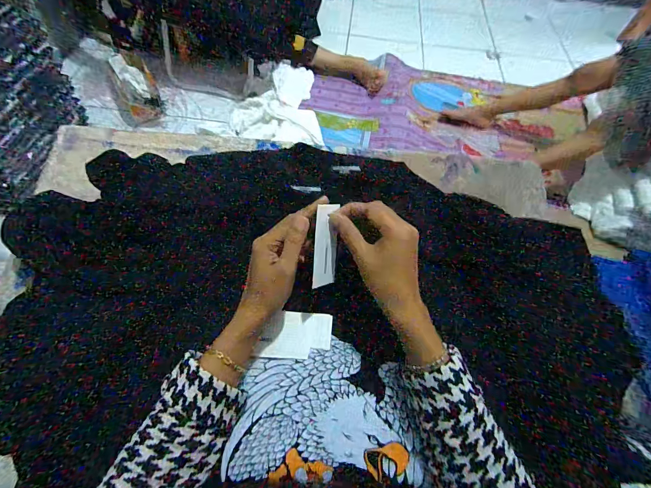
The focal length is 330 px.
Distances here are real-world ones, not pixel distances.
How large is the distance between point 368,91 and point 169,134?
82.5cm

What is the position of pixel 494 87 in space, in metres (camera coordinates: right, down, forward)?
(0.611, -0.564, 1.192)

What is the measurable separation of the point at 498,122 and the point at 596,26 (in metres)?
0.60

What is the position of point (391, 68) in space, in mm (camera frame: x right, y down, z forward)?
(245, -655, 1235)

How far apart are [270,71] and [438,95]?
23.60 inches

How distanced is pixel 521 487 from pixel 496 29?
5.476ft

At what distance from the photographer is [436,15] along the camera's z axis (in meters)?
1.51

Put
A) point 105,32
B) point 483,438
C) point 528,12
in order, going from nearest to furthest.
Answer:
point 483,438
point 105,32
point 528,12

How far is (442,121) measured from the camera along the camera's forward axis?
112.9 cm

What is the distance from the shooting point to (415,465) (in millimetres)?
349

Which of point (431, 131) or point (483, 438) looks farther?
point (431, 131)

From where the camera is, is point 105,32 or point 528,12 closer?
point 105,32

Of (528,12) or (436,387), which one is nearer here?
(436,387)

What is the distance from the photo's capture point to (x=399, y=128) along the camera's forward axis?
3.448 ft

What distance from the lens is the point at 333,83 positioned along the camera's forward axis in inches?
45.77

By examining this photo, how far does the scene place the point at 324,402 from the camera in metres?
0.37

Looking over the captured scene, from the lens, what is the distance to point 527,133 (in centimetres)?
104.7

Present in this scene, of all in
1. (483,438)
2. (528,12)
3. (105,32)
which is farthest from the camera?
(528,12)

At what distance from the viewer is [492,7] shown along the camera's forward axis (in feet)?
4.86

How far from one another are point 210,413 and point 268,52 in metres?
1.14

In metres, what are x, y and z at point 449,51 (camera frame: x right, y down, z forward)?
(0.523, -0.814, 1.398)

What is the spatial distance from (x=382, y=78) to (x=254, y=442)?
1143 mm

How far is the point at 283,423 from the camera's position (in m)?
0.36
